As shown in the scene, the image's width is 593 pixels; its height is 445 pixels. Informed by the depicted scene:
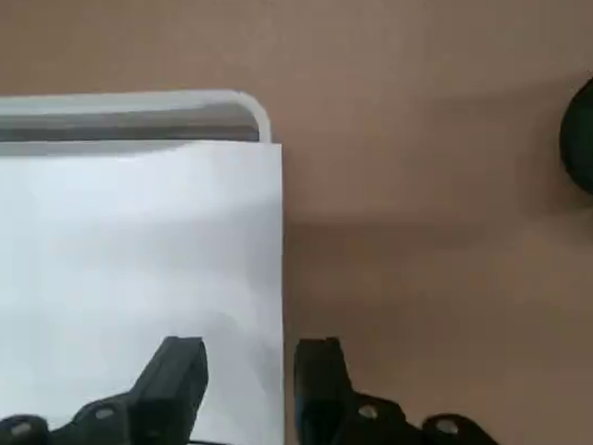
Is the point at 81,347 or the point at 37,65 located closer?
the point at 37,65

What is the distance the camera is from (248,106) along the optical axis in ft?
0.501

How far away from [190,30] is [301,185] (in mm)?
111

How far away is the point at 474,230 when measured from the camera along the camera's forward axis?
0.269 m

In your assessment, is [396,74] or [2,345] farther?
[2,345]

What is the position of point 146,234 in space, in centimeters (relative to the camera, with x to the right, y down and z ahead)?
(-9.5, 0.8, 26.4)

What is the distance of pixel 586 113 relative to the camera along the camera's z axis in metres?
0.238

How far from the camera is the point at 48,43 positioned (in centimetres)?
24.3

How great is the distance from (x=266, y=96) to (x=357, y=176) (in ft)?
0.239

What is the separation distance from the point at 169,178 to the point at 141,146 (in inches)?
0.99

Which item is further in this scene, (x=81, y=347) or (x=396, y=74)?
(x=81, y=347)

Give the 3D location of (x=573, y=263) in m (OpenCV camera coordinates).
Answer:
(0.176, 0.026, 0.275)

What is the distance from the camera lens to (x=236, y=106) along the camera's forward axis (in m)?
0.161

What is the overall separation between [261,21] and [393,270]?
6.72 inches

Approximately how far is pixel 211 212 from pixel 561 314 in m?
0.236

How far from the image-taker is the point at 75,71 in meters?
0.246

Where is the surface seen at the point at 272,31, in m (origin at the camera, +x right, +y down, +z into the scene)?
(-0.014, -0.110, 0.244)

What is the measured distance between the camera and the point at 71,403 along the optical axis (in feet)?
0.944

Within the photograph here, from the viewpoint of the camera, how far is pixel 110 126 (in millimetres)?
230

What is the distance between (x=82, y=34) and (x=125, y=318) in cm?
17.7

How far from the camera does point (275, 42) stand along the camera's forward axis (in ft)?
0.805
